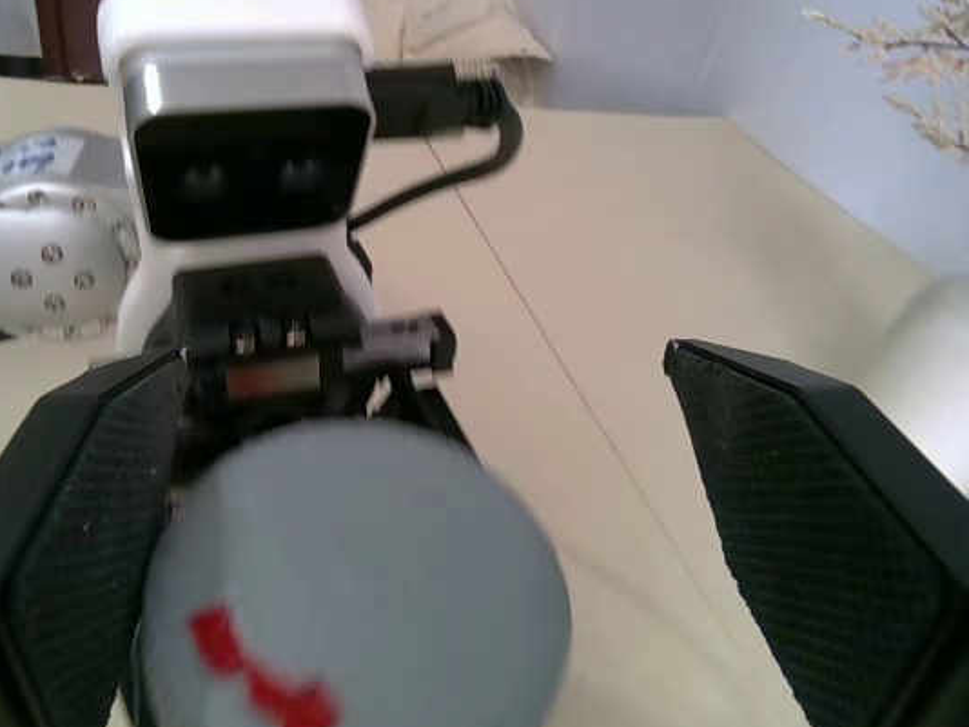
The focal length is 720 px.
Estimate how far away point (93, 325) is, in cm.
22.0
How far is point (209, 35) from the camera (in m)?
0.12
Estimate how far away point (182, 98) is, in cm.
11.3
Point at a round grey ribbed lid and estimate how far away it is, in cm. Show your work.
Position in the image: (349, 584)
Opposite edges: (147, 580), (563, 580)
Span in pixels = 563 - 147 = 416 px
Real span ≈ 5.0 cm
Distance = focal length · real span / span in pixels = 720 · 5.0 / 416 = 8.7 cm
